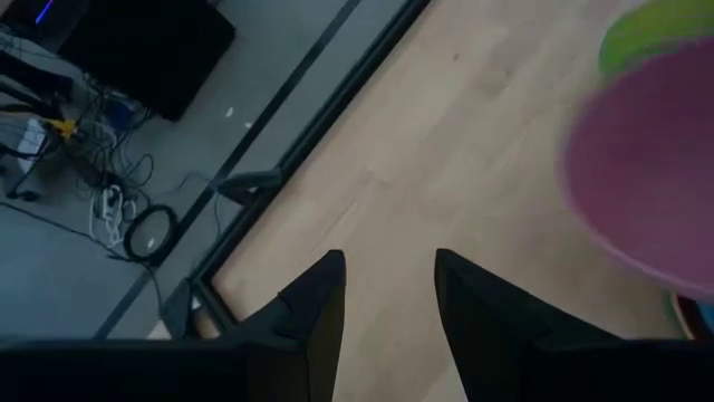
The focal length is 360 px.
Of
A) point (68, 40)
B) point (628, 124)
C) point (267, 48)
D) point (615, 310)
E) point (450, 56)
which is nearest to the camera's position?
point (628, 124)

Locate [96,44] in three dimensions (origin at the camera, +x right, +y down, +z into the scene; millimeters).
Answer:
(-1157, -705, 1569)

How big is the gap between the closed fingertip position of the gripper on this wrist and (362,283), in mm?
312

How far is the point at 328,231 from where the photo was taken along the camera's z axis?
455 millimetres

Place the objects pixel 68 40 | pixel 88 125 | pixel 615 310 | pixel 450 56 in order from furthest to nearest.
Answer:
pixel 88 125
pixel 68 40
pixel 450 56
pixel 615 310

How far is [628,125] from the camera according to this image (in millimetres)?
212

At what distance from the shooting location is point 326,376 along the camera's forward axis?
0.252 feet

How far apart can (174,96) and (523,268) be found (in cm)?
206.4

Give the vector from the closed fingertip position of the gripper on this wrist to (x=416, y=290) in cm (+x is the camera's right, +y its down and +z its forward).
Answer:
(5.0, 7.3, 27.5)

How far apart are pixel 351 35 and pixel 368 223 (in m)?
1.459

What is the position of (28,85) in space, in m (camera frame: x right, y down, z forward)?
(-2.040, -0.733, 2.201)

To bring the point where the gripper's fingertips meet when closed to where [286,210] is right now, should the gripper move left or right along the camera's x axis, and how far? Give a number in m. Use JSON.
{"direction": "left", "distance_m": 0.110}

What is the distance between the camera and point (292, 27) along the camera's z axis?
1.837 meters

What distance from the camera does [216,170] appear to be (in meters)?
1.738

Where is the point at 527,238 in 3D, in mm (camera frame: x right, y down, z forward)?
(165, 33, 355)

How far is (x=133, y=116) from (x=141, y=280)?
1028 millimetres

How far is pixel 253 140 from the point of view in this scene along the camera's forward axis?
66.74 inches

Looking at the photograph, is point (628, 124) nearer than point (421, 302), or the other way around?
point (628, 124)

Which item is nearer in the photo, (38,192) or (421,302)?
(421,302)

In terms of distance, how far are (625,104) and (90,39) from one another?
6.544ft

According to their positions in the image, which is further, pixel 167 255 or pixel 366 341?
pixel 167 255

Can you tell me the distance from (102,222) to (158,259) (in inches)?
21.14

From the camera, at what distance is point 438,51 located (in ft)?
1.544

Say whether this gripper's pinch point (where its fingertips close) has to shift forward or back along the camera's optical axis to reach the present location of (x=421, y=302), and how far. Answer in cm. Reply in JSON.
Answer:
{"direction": "forward", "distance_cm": 26.9}

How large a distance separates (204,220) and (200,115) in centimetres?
62.4

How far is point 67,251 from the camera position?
2065mm

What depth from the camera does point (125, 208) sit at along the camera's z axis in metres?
1.930
